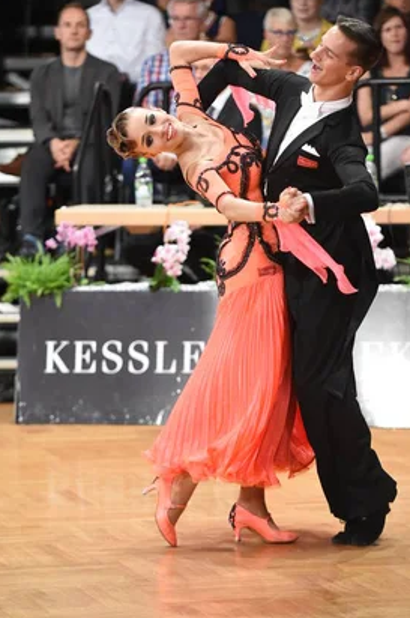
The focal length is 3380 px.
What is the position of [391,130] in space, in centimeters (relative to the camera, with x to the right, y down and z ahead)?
(96, -92, 1734)

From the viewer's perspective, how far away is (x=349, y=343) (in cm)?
1006

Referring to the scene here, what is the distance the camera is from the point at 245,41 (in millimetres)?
19008

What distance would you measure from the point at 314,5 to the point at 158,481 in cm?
777

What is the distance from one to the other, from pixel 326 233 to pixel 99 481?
2656mm

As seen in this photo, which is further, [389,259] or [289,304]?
[389,259]

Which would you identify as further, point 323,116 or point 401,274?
point 401,274

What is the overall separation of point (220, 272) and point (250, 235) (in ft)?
0.68

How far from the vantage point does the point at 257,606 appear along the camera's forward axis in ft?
29.0

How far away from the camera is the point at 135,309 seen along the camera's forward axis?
15085 millimetres

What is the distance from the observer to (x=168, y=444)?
33.2ft

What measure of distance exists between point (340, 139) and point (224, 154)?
16.3 inches

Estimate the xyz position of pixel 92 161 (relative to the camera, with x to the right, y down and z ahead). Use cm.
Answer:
(-55, -72, 1662)

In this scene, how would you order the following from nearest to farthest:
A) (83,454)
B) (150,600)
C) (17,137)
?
(150,600) → (83,454) → (17,137)

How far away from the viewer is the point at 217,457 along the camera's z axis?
32.7 ft

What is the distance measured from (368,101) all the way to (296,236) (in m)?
7.68

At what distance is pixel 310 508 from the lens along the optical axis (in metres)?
11.5

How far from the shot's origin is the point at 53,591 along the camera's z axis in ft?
30.1

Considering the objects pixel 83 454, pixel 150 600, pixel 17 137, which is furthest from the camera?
pixel 17 137

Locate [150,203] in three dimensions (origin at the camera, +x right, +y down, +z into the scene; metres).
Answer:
(-0.25, -0.49, 15.77)

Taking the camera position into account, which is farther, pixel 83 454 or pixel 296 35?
pixel 296 35

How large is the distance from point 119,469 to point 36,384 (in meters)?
2.30

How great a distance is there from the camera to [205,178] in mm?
9896
